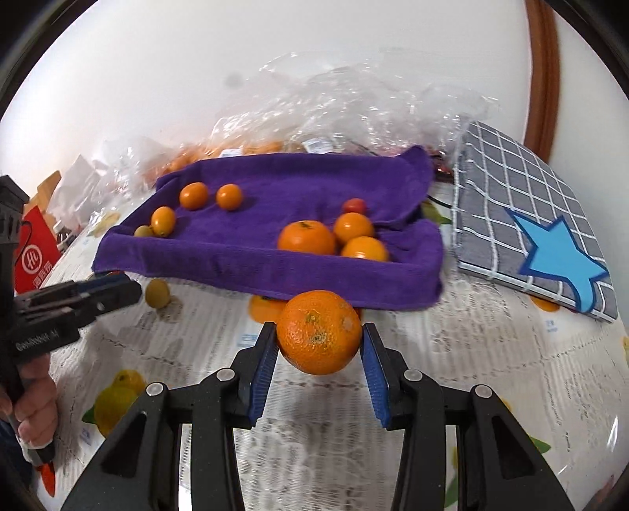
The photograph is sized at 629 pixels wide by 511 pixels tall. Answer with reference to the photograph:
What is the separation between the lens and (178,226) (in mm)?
256

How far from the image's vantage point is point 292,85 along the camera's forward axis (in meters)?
0.345

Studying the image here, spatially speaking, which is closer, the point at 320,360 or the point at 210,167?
the point at 320,360

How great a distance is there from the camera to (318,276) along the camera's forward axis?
0.158 meters

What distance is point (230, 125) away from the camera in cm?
37.9

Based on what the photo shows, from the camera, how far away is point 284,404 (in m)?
0.122

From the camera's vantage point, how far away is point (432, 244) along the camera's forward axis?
0.158 meters

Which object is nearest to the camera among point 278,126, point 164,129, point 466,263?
point 466,263

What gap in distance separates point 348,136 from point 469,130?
0.193 m

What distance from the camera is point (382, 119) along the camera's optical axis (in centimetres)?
31.6

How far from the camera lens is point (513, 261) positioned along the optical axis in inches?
6.29

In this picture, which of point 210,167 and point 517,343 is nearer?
point 517,343

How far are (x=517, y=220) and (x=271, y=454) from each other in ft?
1.017

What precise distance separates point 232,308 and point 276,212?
0.124 m

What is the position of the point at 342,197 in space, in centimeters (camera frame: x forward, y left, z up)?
(27.2, -2.7, 8.2)

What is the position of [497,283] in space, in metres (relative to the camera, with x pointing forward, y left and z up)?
(0.169, -0.155, -0.014)

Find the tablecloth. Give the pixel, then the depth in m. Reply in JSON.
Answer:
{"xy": [491, 374], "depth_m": 0.119}

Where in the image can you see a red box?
[34,252]

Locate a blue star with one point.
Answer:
[528, 223]

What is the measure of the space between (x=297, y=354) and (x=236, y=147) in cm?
39.6
